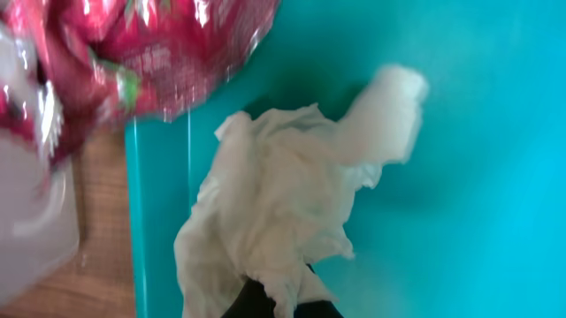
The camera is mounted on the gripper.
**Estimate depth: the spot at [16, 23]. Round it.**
7 centimeters.

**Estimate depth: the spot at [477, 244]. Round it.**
10 centimeters.

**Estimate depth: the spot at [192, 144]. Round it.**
11 centimeters.

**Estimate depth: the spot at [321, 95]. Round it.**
10 centimeters.

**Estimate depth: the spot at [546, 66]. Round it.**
8 centimeters.

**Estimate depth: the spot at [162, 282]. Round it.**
11 centimeters.

